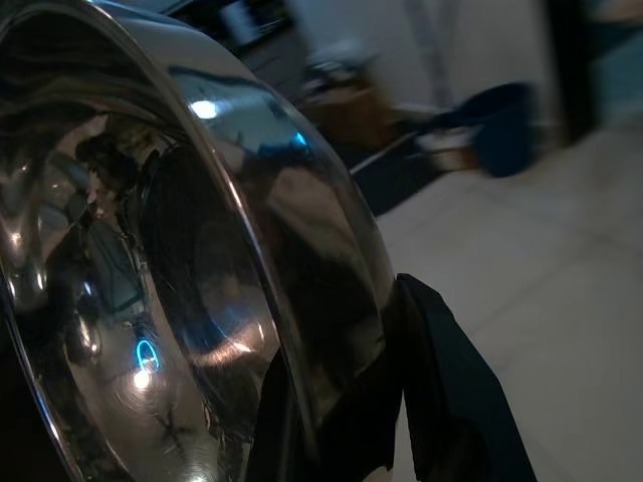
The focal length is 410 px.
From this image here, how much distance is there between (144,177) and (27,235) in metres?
0.066

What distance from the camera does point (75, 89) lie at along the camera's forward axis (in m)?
0.122

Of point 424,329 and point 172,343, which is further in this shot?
point 172,343

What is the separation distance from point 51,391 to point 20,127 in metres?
0.109

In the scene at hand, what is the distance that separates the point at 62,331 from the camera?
17.5 centimetres

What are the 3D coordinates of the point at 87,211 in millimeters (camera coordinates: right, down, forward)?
(-94, -10, 163)

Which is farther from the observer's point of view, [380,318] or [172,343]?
[172,343]

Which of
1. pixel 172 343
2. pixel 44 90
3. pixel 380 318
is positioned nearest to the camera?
pixel 380 318

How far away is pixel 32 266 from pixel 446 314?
0.173m

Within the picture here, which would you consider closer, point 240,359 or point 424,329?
point 424,329

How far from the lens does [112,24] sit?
6.3cm

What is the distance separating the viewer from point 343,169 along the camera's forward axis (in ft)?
0.275

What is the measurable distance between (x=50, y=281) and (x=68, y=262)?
1.3 cm

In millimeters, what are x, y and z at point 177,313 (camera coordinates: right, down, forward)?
(-60, 31, 168)

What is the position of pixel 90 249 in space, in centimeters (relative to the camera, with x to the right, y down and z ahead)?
(-9.6, 0.5, 16.9)

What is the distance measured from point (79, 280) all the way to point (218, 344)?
6.8cm

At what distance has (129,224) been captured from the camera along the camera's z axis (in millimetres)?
162

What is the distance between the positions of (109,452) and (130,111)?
13.6 centimetres

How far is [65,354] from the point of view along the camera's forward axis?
6.89 inches

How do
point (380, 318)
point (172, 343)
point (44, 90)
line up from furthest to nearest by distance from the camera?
point (172, 343), point (44, 90), point (380, 318)

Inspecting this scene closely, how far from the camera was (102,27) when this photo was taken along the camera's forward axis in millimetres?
63

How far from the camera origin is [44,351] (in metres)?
0.175

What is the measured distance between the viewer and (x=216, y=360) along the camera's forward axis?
0.525 feet
